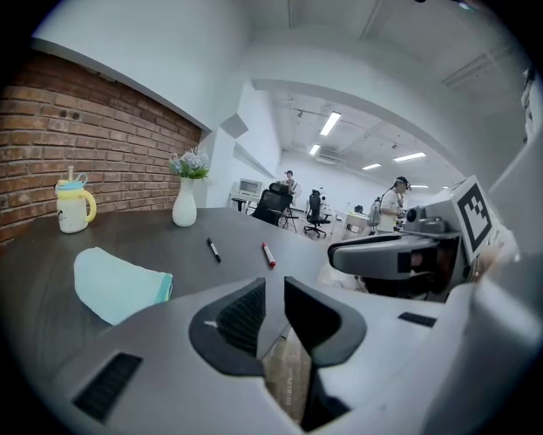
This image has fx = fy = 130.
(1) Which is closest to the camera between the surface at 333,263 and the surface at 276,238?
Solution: surface at 333,263
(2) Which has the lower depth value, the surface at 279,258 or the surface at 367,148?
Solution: surface at 279,258
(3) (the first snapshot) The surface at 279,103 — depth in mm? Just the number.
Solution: 2603
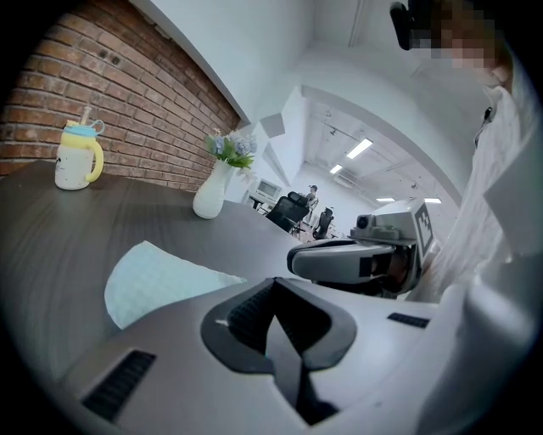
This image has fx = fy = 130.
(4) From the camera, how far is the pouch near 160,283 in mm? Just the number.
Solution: 145
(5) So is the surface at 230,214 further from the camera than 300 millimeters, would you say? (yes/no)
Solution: Yes
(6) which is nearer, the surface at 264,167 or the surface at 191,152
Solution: surface at 191,152
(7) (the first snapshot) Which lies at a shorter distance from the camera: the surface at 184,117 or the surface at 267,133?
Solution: surface at 184,117
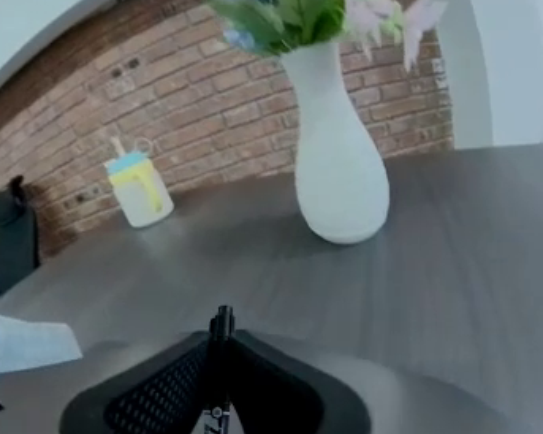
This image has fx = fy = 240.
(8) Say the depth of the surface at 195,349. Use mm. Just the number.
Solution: 88
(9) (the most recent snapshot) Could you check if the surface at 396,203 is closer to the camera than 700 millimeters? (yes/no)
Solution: Yes
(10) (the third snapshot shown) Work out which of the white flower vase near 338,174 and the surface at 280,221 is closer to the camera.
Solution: white flower vase near 338,174
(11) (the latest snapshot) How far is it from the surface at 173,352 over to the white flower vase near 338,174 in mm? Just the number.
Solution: 213
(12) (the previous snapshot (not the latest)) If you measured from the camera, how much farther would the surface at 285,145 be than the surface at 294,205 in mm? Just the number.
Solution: 415
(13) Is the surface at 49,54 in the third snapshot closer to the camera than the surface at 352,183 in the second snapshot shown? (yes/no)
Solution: Yes
